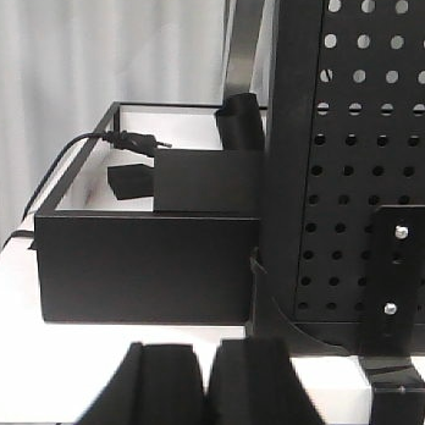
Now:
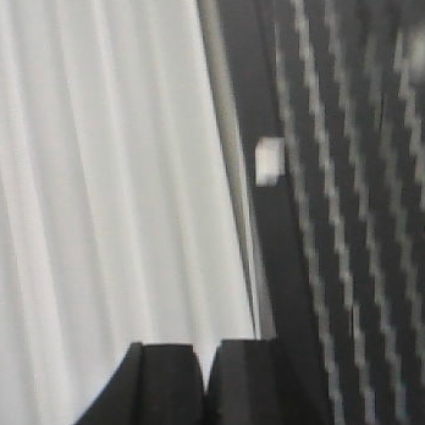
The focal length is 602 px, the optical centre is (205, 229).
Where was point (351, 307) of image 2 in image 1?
out of view
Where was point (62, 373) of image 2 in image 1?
[8, 40]
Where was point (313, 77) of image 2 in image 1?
out of view
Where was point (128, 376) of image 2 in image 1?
on the gripper
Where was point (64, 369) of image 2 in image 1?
[10, 36]
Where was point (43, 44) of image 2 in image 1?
out of view
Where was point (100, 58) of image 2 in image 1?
out of view
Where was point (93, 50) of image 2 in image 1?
out of view
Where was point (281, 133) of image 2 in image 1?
out of view
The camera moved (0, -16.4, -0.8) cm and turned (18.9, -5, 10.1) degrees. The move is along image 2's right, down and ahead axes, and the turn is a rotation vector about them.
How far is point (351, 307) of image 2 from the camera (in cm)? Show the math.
In image 1: out of view, so can't triangulate
Estimated depth: about 30.7 cm
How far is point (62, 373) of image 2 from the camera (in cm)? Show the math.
In image 1: (8, 40)
Lens distortion: small
Without the rotation = (8, 40) rotated by (-18.9, 5, -10.1) degrees = (60, 276)
Disparity in y = 276 - 373 = -97 px
Pixels from centre = 276 - 229 = 47 px
Depth = (focal length * move down - pixels from centre * move ahead) / disparity = (602 * (-16.4) - 47 * (-0.8)) / (-97) = (-9872.8 - (-37.6)) / (-97) = -9835.2 / (-97) = 101.4 cm
